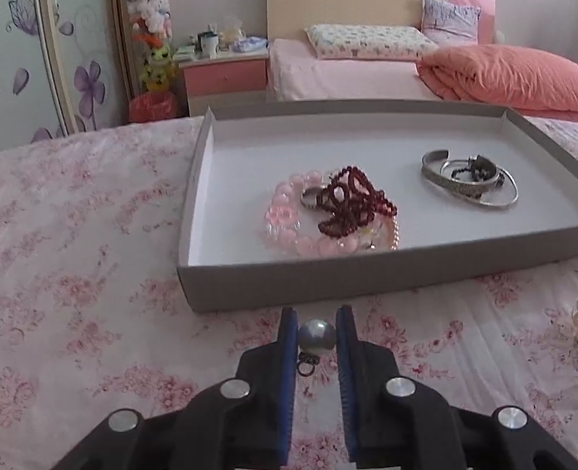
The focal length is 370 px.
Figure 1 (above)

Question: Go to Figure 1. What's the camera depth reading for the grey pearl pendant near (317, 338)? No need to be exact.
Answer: 12 centimeters.

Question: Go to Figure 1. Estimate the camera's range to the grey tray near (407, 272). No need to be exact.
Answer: I'd estimate 18 centimeters.

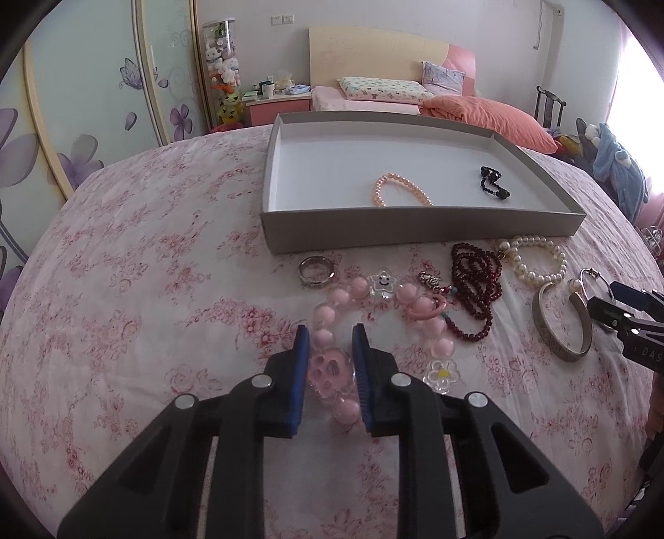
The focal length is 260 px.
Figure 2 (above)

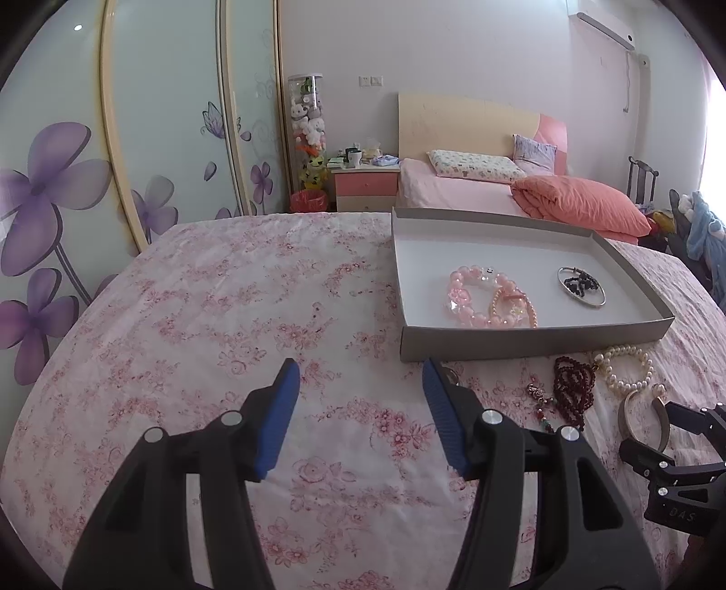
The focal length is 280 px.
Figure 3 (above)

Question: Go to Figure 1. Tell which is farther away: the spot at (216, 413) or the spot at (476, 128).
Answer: The farther one is the spot at (476, 128).

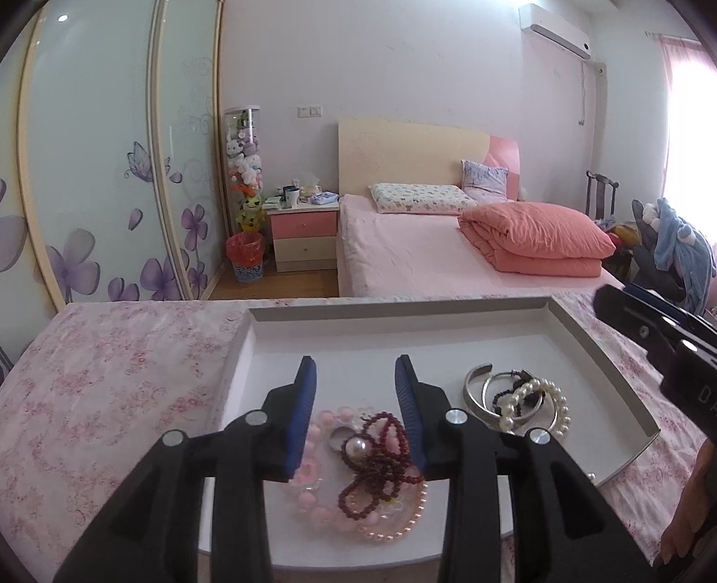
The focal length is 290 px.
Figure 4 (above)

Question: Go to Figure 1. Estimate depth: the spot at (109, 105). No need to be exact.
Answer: Its depth is about 174 centimeters.

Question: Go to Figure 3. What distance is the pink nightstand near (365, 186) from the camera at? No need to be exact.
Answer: It's 182 centimeters away.

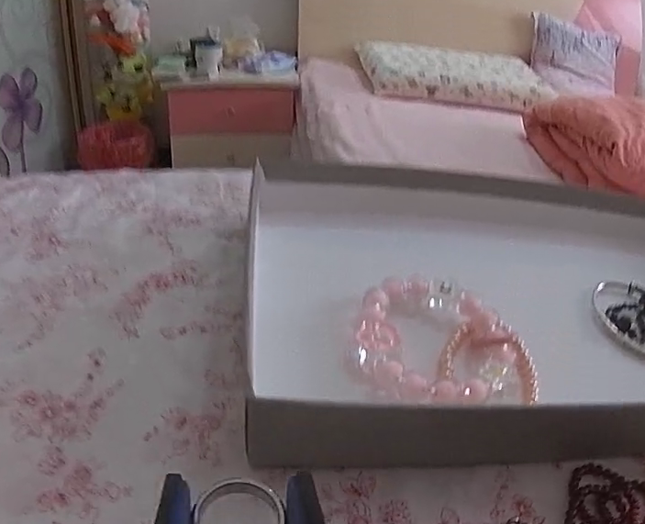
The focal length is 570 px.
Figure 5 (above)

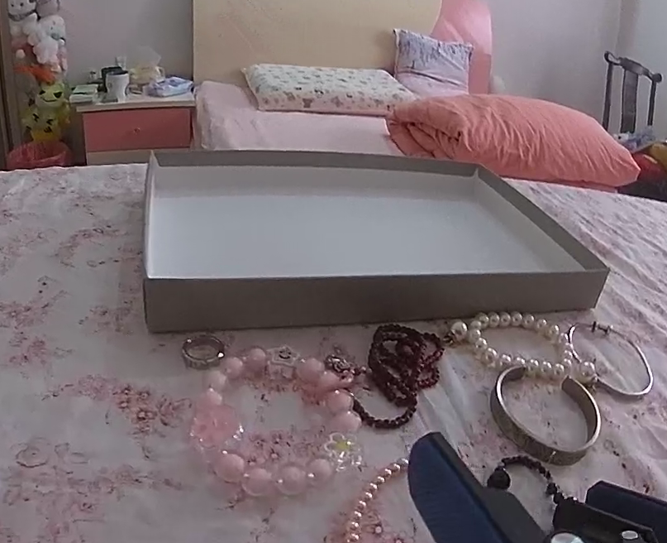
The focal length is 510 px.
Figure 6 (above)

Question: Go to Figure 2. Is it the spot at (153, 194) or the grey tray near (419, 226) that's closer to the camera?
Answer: It looks like the grey tray near (419, 226) is nearer.

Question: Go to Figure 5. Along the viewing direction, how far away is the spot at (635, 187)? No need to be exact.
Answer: It's 111 centimeters away.

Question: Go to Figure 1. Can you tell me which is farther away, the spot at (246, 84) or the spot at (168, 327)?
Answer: My answer is the spot at (246, 84).

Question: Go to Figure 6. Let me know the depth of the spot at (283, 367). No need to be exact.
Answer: Close to 25 centimeters.

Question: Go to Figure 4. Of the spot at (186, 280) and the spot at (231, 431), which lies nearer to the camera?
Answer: Going with the spot at (231, 431).

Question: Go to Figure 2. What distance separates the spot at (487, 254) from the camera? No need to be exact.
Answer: 17 centimeters or so.

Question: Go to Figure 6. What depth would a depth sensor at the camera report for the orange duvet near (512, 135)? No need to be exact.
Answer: It's 131 centimeters away.

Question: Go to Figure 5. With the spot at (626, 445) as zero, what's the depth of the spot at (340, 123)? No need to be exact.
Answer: Just about 130 centimeters.

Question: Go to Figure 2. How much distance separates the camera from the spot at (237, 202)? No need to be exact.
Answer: I'd estimate 20 centimeters.

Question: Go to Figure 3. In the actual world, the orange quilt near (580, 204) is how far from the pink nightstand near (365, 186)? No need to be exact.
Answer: It's about 136 centimeters.

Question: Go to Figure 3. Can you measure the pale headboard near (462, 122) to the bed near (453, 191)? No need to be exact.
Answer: Around 85 centimeters.

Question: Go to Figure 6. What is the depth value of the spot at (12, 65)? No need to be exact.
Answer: About 180 centimeters.

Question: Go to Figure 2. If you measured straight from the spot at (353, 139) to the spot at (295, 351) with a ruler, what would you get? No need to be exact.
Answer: About 27 centimeters apart.

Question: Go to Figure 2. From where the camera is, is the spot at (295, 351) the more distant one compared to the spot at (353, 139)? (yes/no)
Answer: no

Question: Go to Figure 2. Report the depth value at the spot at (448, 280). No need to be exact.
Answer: Estimated at 15 centimeters.

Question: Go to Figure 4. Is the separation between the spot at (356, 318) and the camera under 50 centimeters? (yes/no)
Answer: yes

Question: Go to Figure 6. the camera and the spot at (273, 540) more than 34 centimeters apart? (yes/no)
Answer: no

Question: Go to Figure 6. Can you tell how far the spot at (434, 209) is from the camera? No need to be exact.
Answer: Estimated at 46 centimeters.

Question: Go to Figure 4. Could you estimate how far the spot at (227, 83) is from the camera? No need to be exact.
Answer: Roughly 150 centimeters from the viewpoint.

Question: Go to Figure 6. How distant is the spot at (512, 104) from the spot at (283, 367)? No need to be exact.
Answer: I get 143 centimeters.

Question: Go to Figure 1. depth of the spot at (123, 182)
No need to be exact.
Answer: About 29 centimeters.

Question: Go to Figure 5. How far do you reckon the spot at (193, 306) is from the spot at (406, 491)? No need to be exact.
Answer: I get 14 centimeters.

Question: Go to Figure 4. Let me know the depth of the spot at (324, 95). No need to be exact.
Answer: Close to 167 centimeters.

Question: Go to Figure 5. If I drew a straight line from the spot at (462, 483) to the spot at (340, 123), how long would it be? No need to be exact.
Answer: About 138 centimeters, straight-line.

